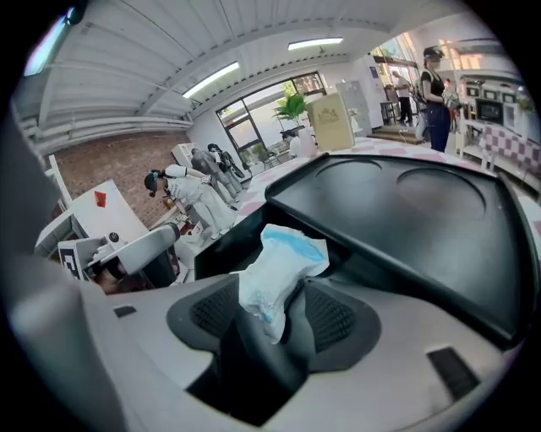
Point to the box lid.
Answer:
(406, 219)

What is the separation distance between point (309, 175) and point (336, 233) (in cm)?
11.7

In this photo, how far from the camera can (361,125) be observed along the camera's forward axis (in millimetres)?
2993

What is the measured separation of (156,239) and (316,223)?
0.167 metres

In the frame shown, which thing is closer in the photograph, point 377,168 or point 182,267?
point 377,168

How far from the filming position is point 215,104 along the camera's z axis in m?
3.039

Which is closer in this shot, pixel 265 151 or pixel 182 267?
pixel 182 267

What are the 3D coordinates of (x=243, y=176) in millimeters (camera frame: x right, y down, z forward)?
(-819, -1067, 3645)

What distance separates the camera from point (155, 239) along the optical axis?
0.369ft

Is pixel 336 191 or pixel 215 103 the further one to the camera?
pixel 215 103

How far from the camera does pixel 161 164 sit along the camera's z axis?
2.256 meters

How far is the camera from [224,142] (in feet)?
12.220

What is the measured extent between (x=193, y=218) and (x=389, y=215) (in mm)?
2743

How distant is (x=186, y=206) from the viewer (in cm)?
215.5

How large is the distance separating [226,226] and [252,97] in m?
3.980

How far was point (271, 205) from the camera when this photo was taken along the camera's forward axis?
0.618ft

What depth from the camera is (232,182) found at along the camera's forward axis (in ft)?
11.192

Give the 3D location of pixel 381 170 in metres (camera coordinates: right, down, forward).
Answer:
(0.127, -0.049, 0.114)
